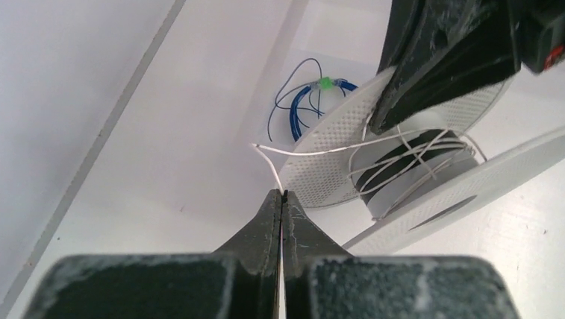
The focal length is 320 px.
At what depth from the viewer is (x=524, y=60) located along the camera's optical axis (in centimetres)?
14.6

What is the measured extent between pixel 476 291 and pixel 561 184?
1.634ft

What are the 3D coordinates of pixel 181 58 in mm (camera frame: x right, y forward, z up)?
(-174, 552, 174)

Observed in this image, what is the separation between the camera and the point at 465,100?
0.695 feet

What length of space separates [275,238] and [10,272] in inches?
21.96

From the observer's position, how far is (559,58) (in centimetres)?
14.2

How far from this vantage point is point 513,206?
400 mm

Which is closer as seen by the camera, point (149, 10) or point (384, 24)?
point (384, 24)

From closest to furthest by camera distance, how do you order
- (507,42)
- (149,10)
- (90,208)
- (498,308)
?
(498,308) < (507,42) < (90,208) < (149,10)

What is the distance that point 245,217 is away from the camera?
1.474ft

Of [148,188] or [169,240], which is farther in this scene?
[148,188]

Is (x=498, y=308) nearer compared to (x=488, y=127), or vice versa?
(x=498, y=308)

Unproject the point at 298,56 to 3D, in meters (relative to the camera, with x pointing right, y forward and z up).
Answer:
(0.026, 0.515, 0.166)

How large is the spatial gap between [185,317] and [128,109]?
574mm

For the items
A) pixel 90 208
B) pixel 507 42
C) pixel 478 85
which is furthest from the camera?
pixel 90 208

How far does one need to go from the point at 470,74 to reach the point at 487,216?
321mm

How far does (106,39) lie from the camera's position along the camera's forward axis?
49.3 cm

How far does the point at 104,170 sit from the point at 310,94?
346 millimetres

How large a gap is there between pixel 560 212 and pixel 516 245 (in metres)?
0.070

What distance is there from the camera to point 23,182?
0.442m

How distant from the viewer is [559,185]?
1.310 ft

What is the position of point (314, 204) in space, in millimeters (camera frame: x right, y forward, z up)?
(27, 268, -38)

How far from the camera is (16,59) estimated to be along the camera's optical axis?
0.390 m
